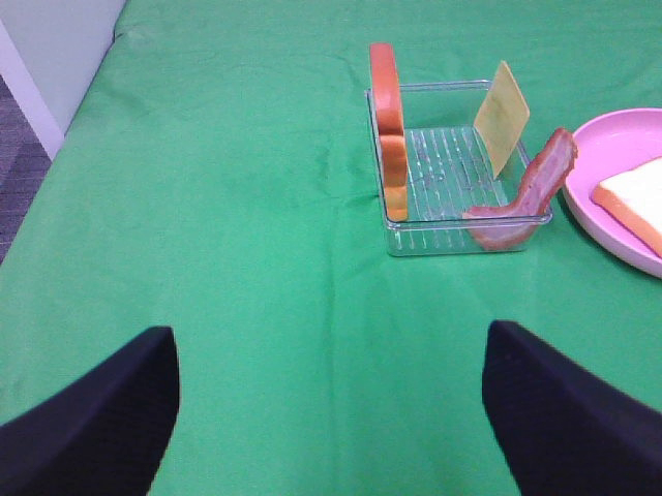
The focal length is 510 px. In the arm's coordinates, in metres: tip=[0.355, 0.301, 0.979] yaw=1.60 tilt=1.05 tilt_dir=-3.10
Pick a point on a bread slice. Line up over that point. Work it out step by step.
Bread slice: pixel (631, 195)
Where the gripper would land: below the image
Error right in the image ≈ 0.260 m
Error up in the image ≈ 0.248 m
Image right, in the arm's axes = (cos(yaw), sin(yaw)) = (cos(1.60), sin(1.60)) = (-0.029, 1.000)
Image up, in the arm's axes = (-sin(yaw), cos(yaw)) = (-1.000, -0.029)
Move = error right × image right + error up × image up = 0.260 × (-0.029, 1.000) + 0.248 × (-1.000, -0.029) = (-0.256, 0.253) m
Goal = tip + move = (0.355, 0.301) + (-0.256, 0.253) = (0.099, 0.554) m
Distance to move = √((-0.256)² + 0.253²) = 0.360 m
Lined up before the move (within 0.02 m)? 0.360 ≥ 0.02, so no
